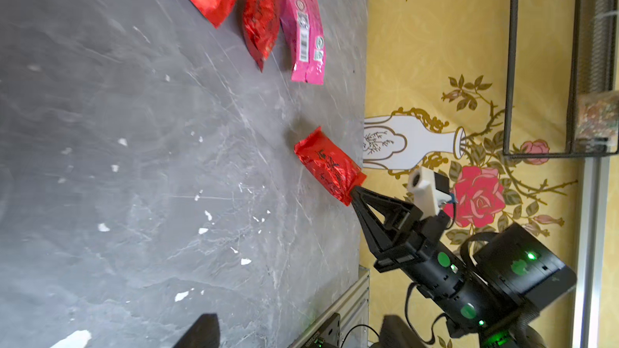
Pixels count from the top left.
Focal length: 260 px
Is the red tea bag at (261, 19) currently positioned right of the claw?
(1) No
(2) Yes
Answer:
1
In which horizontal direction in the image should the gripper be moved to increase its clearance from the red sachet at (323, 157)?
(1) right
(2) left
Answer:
2
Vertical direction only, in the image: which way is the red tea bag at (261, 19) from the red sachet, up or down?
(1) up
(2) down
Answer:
1
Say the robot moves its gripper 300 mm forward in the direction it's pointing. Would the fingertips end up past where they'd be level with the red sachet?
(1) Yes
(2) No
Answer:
1
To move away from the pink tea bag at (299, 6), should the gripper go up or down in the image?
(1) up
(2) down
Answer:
2
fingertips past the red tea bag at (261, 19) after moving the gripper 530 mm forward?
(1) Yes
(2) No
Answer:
1
